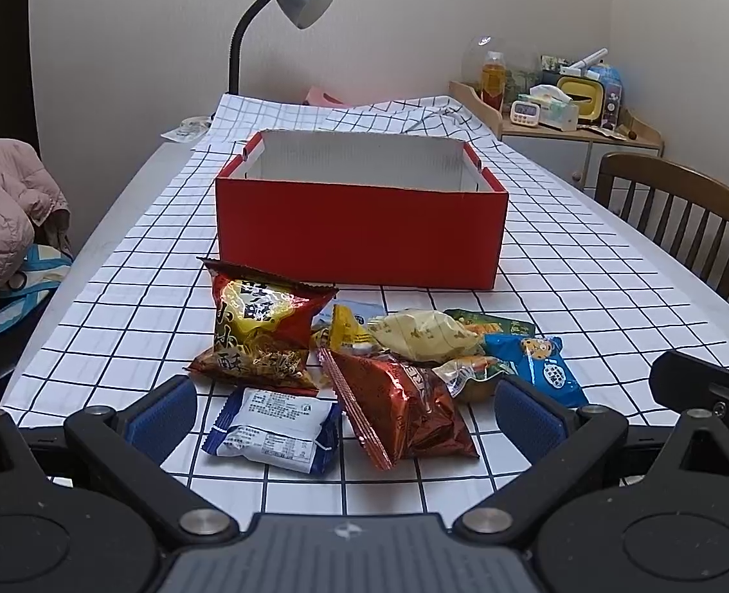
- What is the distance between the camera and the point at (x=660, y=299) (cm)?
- I'd say 49.1 centimeters.
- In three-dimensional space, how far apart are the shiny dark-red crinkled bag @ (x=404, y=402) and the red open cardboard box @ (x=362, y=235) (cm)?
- About 22.4 centimeters, straight-line.
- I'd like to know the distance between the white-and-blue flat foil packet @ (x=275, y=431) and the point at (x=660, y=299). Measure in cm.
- The distance is about 45.6 centimeters.
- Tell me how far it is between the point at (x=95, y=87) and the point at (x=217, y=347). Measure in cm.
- Straight line: 121.4 centimeters.
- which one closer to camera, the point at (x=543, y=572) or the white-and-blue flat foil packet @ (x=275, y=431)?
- Going with the point at (x=543, y=572).
